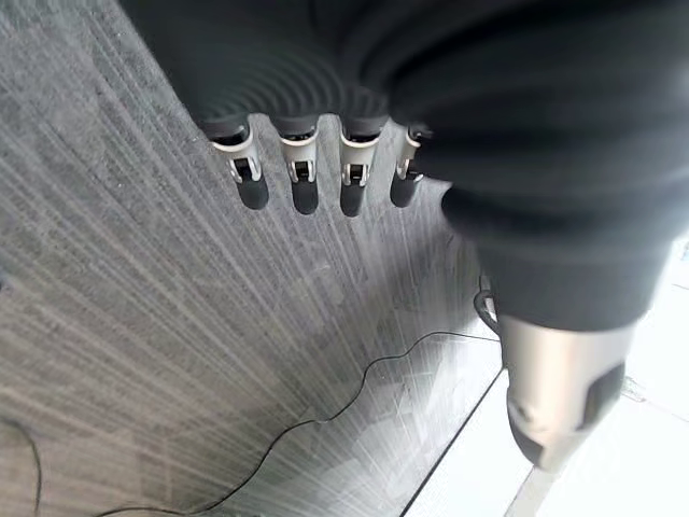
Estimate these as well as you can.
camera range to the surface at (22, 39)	0.447 metres
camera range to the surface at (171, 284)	0.722 metres
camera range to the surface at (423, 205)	1.346 metres
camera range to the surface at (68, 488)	0.731 metres
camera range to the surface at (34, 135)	0.497 metres
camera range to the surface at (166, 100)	0.597 metres
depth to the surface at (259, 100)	0.069 metres
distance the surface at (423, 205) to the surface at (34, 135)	1.138 metres
